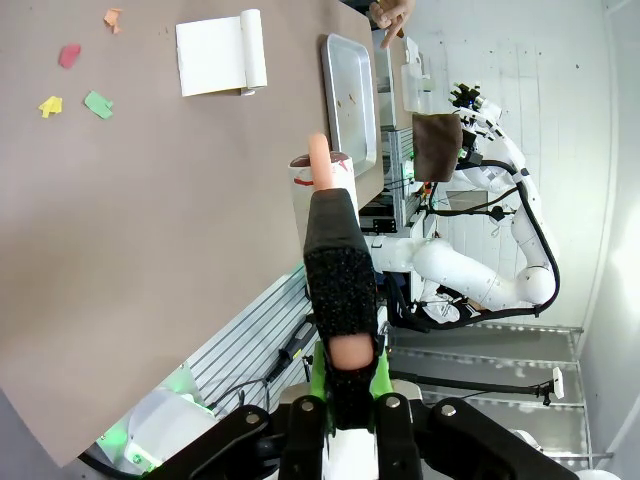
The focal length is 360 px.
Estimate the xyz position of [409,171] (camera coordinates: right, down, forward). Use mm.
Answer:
(534, -451, 2149)

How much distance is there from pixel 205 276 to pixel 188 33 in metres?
0.33

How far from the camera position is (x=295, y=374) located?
1006 mm

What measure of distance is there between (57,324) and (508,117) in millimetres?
3860

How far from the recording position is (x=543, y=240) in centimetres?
87.5

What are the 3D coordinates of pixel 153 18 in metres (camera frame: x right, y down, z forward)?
(-0.208, -0.280, 0.352)

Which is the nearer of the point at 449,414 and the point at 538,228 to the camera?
the point at 449,414

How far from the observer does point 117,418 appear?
13.69 inches

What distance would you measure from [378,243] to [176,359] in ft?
2.62

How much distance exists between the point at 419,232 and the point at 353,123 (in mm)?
1676

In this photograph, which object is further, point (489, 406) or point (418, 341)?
point (418, 341)

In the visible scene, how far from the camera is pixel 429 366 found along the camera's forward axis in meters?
3.67

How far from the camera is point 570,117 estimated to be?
2.89 metres

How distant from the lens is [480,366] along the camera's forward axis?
11.523 ft

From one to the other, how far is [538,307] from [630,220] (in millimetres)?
2945

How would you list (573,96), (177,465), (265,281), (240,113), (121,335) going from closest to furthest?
1. (177,465)
2. (121,335)
3. (240,113)
4. (265,281)
5. (573,96)

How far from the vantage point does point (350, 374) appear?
107 mm

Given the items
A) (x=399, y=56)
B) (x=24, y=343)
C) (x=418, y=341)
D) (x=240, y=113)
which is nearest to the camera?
(x=24, y=343)

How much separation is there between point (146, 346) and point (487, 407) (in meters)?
3.41

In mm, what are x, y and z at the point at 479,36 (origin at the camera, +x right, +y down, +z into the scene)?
(1578, -2094, 2983)

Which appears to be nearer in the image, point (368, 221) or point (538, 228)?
point (538, 228)

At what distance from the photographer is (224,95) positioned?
495 mm

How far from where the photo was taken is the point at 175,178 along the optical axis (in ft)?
1.41
